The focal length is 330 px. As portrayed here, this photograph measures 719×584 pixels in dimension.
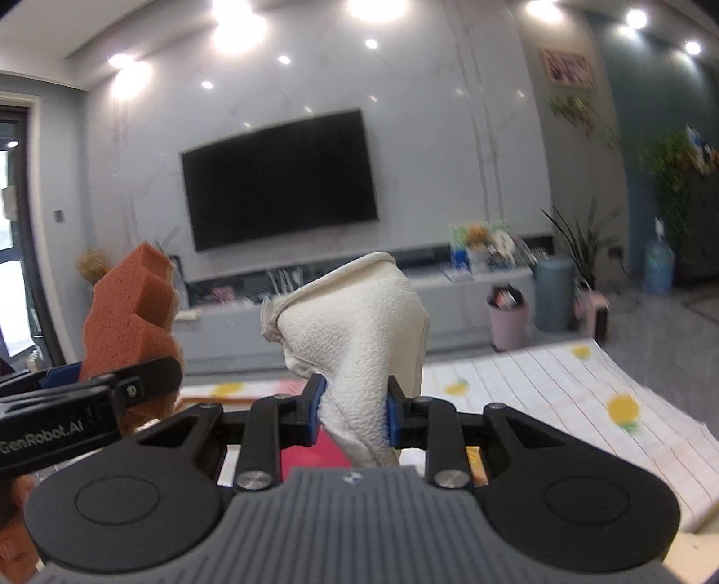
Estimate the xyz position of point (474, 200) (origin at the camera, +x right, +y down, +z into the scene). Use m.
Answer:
(0.754, -0.638, 1.952)

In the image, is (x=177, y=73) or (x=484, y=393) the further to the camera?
(x=177, y=73)

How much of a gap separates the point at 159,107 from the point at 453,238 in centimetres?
227.1

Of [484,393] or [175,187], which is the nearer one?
[484,393]

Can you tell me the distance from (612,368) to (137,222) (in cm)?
275.4

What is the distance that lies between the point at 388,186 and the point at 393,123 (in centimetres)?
40.3

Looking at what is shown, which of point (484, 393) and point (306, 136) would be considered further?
point (306, 136)

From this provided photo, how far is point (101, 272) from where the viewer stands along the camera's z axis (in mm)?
2043

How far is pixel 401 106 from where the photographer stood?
1.80 metres

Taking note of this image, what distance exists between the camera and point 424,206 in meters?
1.98

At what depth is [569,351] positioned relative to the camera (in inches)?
26.95

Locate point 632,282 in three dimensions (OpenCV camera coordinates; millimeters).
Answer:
(2190, -156, 1981)

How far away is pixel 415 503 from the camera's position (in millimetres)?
49

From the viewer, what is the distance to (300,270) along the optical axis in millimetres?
2116

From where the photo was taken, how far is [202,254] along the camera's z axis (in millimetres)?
2136

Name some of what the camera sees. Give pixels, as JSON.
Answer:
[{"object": "red box", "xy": [306, 453]}, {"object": "white fleecy slipper", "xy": [359, 327]}]

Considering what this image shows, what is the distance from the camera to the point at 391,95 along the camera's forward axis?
5.855 ft

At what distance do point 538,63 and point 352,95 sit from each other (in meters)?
1.36
